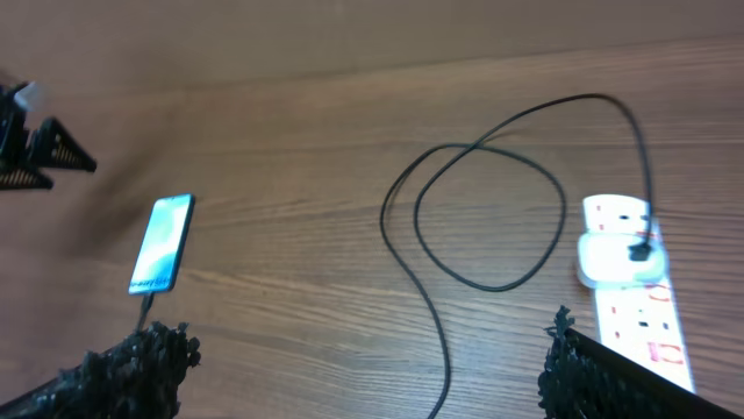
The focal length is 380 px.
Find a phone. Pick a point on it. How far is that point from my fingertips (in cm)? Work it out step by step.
Where the fingertips would meet: at (367, 346), depth ~ 9.5 cm
Phone: at (158, 260), depth ~ 55.6 cm
Ahead = object depth - fingertip depth = 55.6 - 9.5 = 46.1 cm
Right of the fingertips ~ -31.1 cm
Down from the fingertips ~ 4.3 cm
Straight-line distance = sqrt(ahead**2 + right**2 + down**2) = sqrt(46.1**2 + (-31.1)**2 + 4.3**2) = 55.8 cm
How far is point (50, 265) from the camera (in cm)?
62.8
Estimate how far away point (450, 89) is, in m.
0.57
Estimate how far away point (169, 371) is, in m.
0.09
